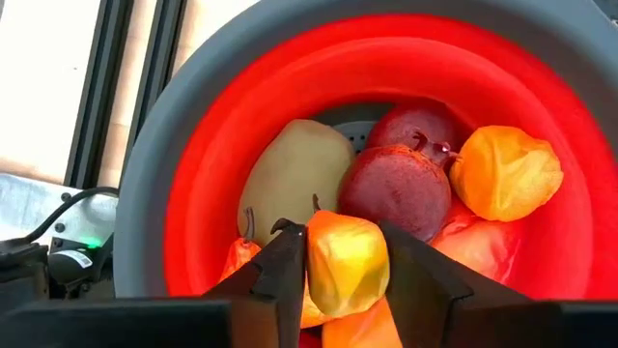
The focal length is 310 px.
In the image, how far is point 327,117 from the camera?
0.548 feet

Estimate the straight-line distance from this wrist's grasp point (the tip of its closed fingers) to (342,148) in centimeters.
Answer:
4.5

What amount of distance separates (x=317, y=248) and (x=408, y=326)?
31 mm

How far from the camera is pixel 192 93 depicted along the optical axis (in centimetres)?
10.9

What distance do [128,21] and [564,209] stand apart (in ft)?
1.286

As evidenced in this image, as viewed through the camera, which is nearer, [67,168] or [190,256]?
[190,256]

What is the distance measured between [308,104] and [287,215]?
5.3 cm

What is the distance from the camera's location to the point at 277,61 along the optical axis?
0.409ft

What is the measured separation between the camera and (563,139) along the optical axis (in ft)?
0.421

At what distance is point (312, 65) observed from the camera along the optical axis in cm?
13.3

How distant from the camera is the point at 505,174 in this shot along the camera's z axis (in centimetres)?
12.0

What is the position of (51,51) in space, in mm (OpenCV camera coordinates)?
(-272, -131, 324)

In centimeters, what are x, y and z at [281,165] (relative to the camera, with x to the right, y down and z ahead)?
(-1.3, -0.5, 14.1)

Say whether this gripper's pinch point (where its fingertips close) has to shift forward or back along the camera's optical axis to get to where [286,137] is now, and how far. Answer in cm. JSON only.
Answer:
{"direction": "forward", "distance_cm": 3.5}

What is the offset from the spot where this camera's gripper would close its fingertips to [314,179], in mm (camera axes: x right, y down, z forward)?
(-9, -18, 27)

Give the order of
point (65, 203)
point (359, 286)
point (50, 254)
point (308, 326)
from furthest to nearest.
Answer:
1. point (65, 203)
2. point (50, 254)
3. point (308, 326)
4. point (359, 286)

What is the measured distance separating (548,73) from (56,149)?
0.414m

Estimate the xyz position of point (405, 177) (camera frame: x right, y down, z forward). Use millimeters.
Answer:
(33, 0, 112)

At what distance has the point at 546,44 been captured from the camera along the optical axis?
0.360 ft

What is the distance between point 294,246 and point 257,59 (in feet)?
0.241

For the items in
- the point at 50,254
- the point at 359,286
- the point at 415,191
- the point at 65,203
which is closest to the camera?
the point at 359,286

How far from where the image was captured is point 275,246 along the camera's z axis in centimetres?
8.4

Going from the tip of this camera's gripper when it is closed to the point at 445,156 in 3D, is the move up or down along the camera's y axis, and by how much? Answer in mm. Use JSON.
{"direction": "up", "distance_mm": 28}

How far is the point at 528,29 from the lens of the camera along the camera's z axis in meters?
0.109

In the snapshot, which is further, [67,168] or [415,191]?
[67,168]

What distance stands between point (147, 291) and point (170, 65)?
27.0 centimetres

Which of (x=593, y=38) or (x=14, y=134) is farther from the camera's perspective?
(x=14, y=134)
